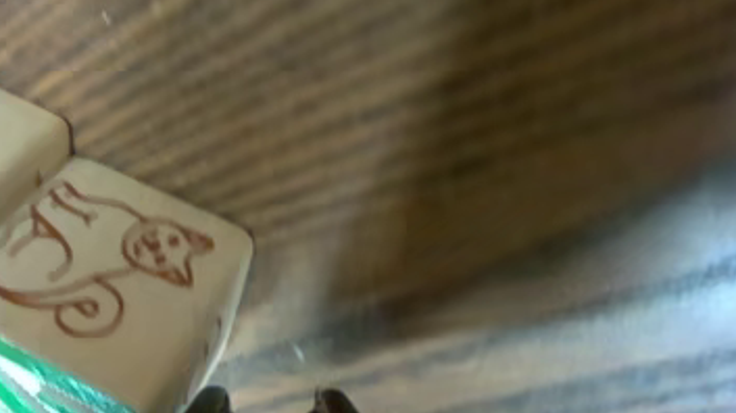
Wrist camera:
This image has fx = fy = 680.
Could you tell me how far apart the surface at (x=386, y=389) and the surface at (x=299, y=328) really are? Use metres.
0.016 metres
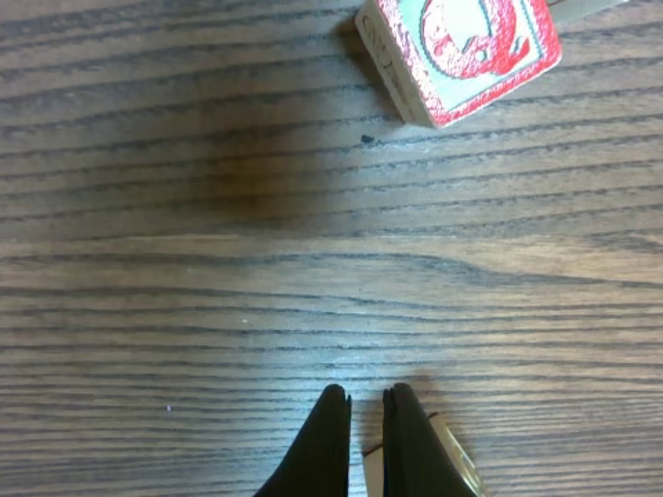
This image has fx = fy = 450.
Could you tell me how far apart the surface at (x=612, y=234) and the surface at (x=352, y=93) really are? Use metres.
0.089 metres
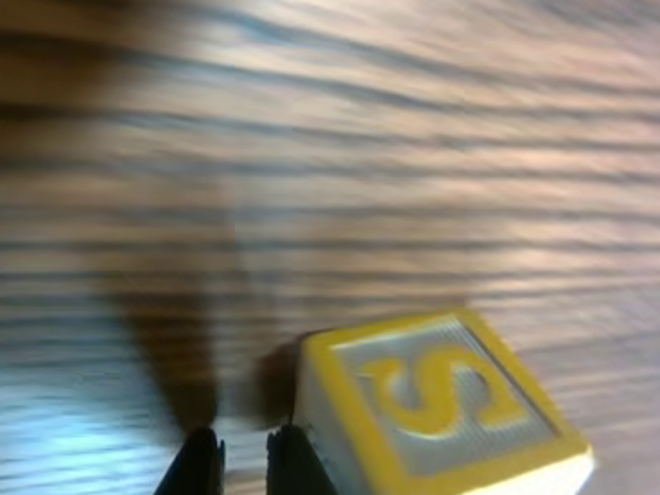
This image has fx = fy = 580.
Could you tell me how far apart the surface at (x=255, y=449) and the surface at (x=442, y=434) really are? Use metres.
0.038 metres
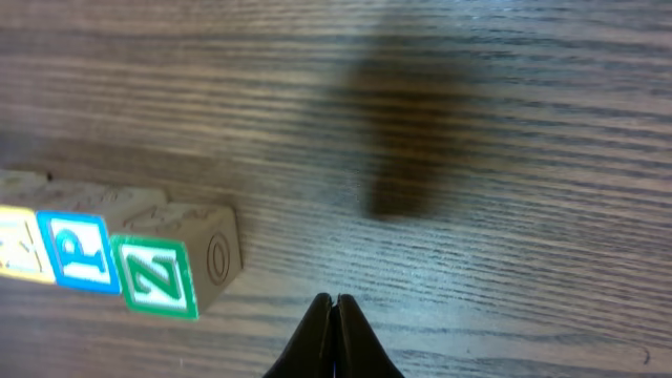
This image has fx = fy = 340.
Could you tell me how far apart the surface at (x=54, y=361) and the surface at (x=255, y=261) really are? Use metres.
0.162 metres
